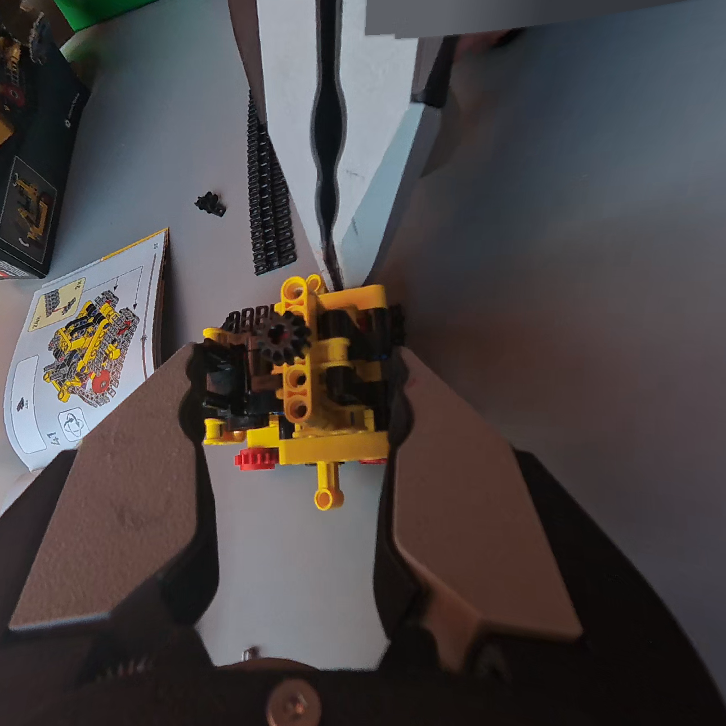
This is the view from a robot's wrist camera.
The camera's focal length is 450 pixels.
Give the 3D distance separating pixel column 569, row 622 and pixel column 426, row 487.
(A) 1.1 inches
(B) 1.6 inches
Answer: (A)
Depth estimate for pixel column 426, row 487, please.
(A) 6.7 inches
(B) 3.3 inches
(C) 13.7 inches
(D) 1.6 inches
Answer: (B)
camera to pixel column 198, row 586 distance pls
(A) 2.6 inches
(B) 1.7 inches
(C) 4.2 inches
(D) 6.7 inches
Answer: (A)
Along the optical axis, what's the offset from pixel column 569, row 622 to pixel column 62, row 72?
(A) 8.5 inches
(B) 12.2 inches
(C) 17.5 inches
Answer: (A)
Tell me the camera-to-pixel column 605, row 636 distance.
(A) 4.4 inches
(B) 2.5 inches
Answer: (B)
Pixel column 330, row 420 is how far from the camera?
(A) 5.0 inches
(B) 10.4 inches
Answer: (A)
